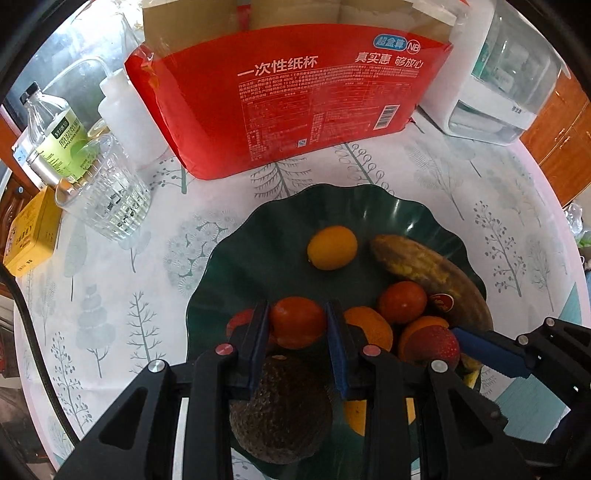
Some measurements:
* **closer: the dark green wavy plate near (281, 229) or the small red tomato near (297, 322):** The small red tomato.
* **closer: the dark avocado near (281, 410) or the white squeeze bottle near (129, 115):** The dark avocado.
* **closer: the spot at (293, 313) or the small yellow citrus near (331, 247):** The spot at (293, 313).
* **closer: the brown banana near (425, 270) or the spot at (120, 225):** The brown banana near (425, 270).
* **closer: the spot at (236, 227) or the spot at (254, 229):** The spot at (254, 229).
